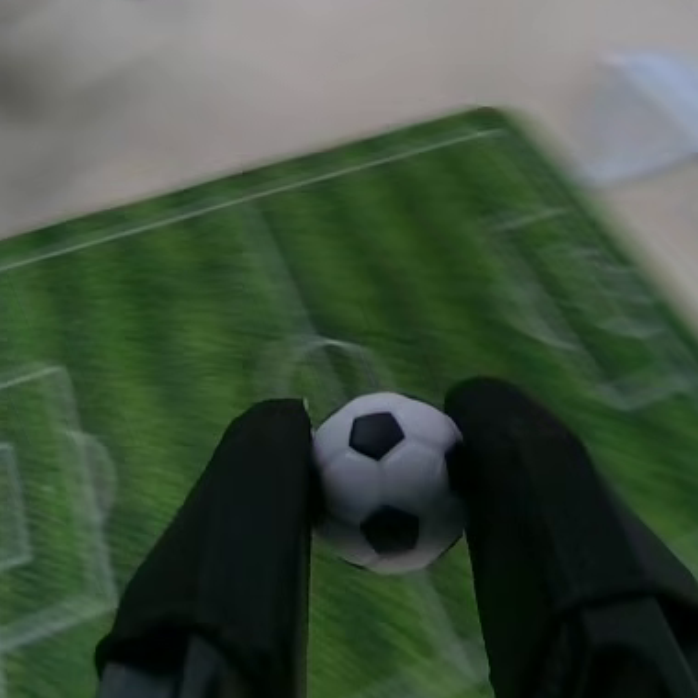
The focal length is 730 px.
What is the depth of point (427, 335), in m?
0.223
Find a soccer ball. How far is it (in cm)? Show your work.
Position in the image: (390, 484)
Edge pixels: (387, 391), (391, 573)
Size in pixels = √((391 - 387)² + (573 - 391)²) = 182 px
Actual size ≈ 2.2 cm
Depth = focal length × actual size / size in pixels = 730 × 2.2 / 182 = 8.8 cm
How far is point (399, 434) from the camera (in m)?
0.085
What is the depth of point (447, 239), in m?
0.244
